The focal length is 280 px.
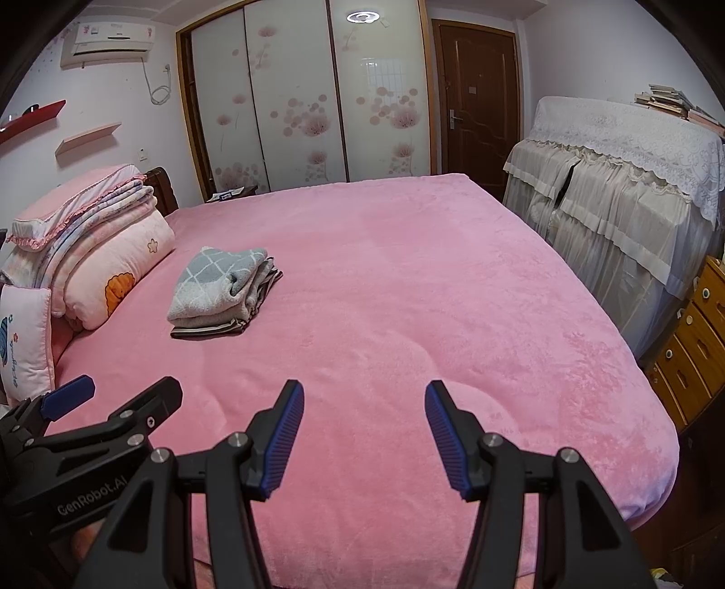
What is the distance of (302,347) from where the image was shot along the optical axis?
0.49 meters

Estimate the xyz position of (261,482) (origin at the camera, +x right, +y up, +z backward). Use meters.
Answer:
(-0.030, -0.050, -0.067)

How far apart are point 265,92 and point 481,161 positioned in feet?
7.23

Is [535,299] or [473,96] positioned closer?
[535,299]

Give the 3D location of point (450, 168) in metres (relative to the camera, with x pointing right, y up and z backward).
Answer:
(0.906, 1.515, -2.537)

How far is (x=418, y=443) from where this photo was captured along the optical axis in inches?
13.17

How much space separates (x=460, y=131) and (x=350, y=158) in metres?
1.26

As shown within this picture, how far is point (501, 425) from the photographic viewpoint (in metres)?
0.34

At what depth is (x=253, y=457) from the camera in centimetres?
7.5

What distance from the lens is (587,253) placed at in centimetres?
95.0

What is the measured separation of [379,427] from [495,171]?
304.6 cm

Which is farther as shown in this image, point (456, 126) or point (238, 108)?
point (456, 126)

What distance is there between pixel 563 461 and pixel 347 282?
2.011ft

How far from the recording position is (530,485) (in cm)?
6.6

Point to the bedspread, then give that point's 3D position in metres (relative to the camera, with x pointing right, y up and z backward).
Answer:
(399,326), at (0.065, -0.025, -0.513)

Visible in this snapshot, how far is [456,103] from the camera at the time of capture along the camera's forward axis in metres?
2.07

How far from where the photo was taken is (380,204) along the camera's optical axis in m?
1.11

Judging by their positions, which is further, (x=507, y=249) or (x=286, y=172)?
(x=286, y=172)
